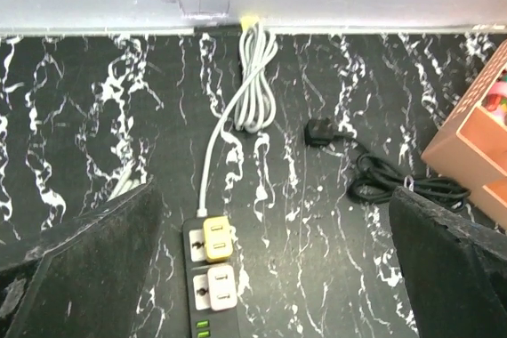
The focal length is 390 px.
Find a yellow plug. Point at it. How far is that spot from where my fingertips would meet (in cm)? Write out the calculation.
Where the fingertips would meet: pixel (272, 187), depth: about 14.9 cm
Yellow plug: pixel (215, 227), depth: about 39.3 cm
Forward = object depth - fingertip depth = 39.3 - 14.9 = 24.4 cm
Right of the fingertips: about -6.2 cm
Down from the fingertips: about 7.0 cm
Straight-line distance = sqrt(forward^2 + right^2 + down^2) = sqrt(24.4^2 + (-6.2)^2 + 7.0^2) = 26.1 cm
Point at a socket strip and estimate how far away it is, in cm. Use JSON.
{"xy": [213, 331], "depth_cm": 39.7}
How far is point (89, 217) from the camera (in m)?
0.105
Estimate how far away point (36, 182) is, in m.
0.444
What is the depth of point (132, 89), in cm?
51.6
